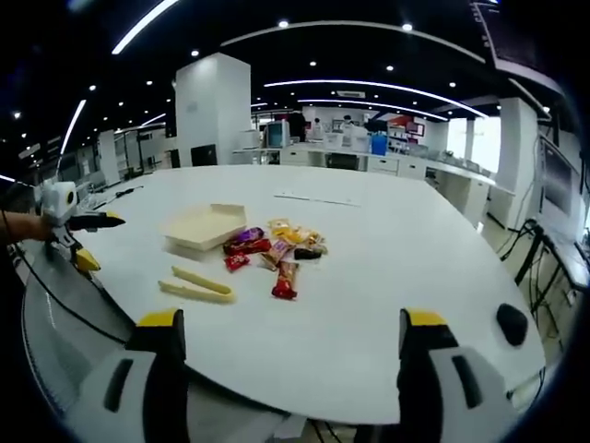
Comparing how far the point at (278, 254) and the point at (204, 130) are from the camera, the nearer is the point at (278, 254).
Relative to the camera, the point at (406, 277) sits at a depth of 0.29 meters.
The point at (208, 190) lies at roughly 0.77 meters from the camera.
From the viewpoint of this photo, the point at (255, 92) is 5.16 meters away.
